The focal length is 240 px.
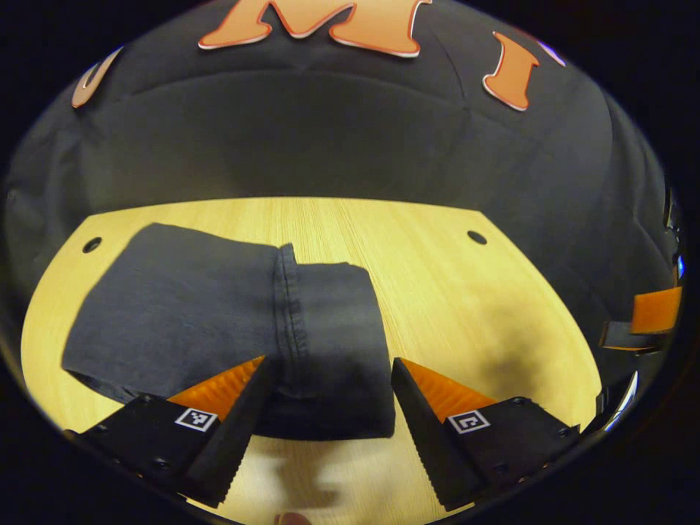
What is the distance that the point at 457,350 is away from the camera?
247 millimetres

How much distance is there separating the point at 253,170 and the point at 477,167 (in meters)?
0.480

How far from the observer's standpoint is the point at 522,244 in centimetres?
62.7

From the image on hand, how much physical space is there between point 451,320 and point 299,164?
1.265ft

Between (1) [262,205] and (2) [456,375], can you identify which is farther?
(1) [262,205]

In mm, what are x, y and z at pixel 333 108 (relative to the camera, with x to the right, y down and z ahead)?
(-21, -283, 298)

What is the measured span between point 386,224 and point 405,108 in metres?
0.257

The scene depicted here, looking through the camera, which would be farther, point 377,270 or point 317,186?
point 317,186

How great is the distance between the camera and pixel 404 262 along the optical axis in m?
0.372

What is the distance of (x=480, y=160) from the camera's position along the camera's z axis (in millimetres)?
418

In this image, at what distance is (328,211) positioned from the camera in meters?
0.454

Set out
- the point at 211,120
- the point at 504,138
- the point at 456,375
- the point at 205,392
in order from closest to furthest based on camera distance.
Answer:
the point at 205,392
the point at 456,375
the point at 211,120
the point at 504,138

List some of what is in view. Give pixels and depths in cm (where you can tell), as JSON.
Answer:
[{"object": "light wooden table", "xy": [465, 313], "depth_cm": 29.7}, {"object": "dark grey jeans", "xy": [218, 321]}, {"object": "stitched hem", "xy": [289, 313]}]

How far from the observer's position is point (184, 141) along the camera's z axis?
0.287 m

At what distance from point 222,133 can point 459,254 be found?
503 millimetres

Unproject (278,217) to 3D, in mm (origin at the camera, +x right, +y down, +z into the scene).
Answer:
(-134, -97, 417)

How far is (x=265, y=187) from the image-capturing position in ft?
1.383

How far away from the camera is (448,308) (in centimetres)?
30.3
